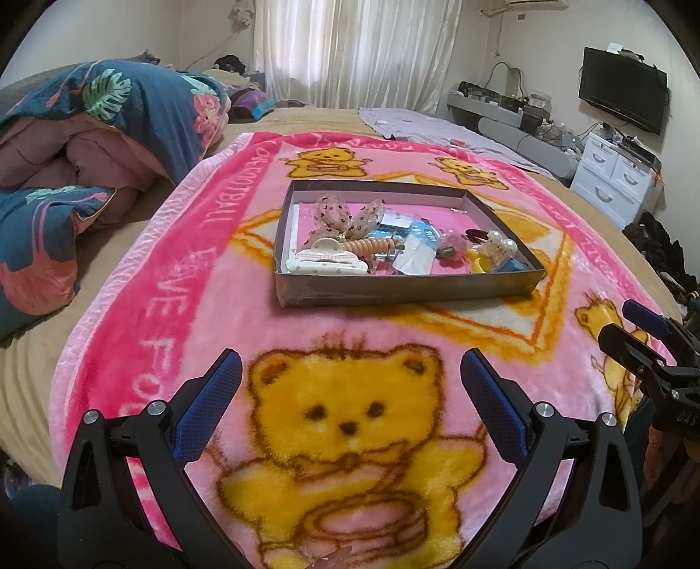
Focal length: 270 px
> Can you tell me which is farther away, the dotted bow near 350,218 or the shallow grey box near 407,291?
The more distant is the dotted bow.
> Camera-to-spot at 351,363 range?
The spot at 351,363 sits about 20.2 cm away.
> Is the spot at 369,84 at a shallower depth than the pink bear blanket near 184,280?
No.
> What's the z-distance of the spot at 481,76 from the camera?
222.5 cm, roughly.
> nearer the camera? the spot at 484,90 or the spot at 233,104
The spot at 233,104 is the nearer one.
